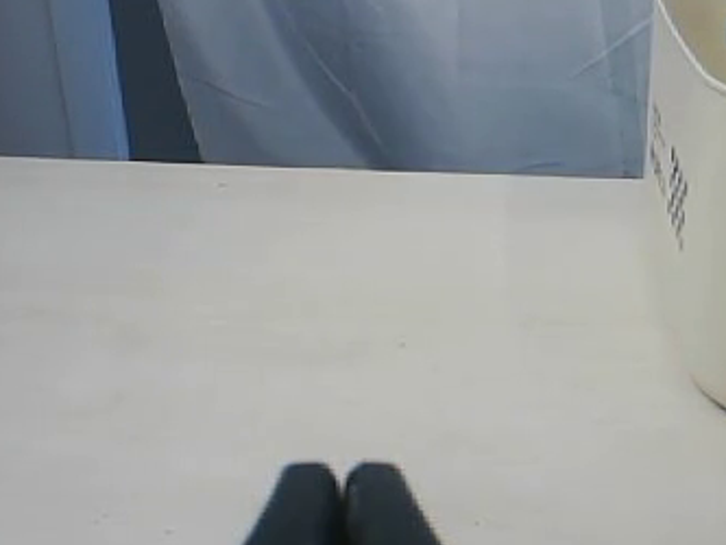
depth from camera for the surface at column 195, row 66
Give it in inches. about 38.9 inches
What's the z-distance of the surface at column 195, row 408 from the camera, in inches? about 18.6 inches
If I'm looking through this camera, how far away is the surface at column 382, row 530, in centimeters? about 9.9 centimeters
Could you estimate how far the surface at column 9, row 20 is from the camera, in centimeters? about 111.1 centimeters
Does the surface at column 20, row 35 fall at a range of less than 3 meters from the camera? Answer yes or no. yes
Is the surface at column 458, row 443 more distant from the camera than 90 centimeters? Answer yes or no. no
